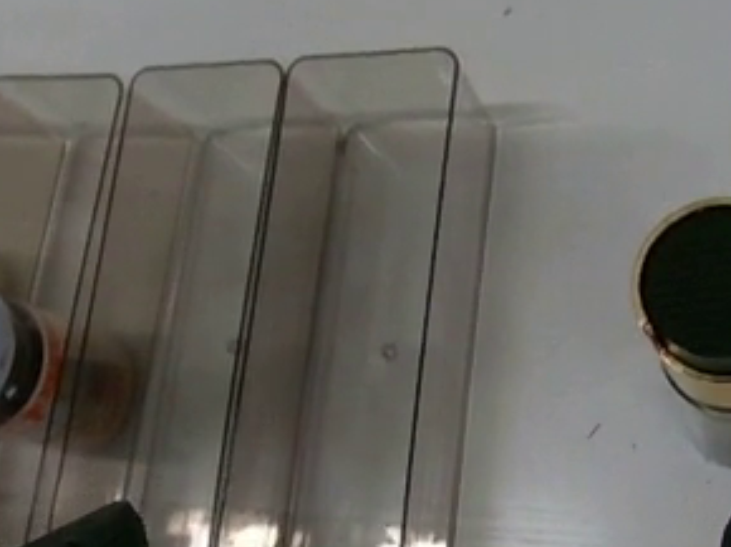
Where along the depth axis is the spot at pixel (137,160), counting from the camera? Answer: Approximately 53.6 centimetres
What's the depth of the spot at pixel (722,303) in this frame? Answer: Approximately 22.9 centimetres
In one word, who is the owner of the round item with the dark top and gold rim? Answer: Unknown
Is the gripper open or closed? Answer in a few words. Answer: It looks open.
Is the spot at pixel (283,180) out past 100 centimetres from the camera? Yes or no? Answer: No
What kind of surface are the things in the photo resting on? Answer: They are resting on a plain, whitish surface with a few small dark specks on it.
